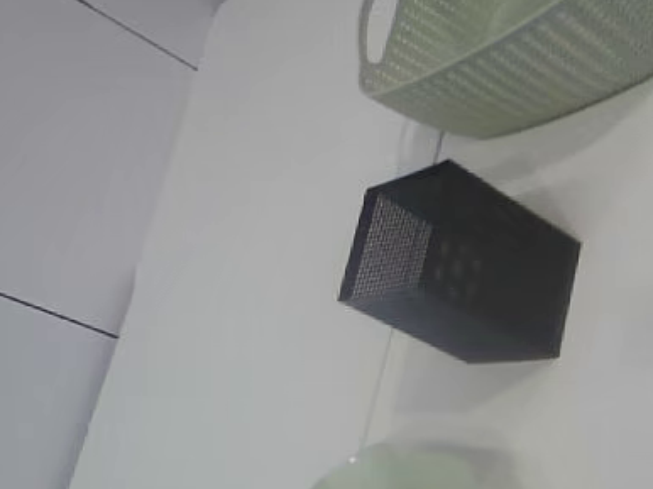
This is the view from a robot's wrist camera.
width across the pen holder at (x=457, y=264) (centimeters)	12.9
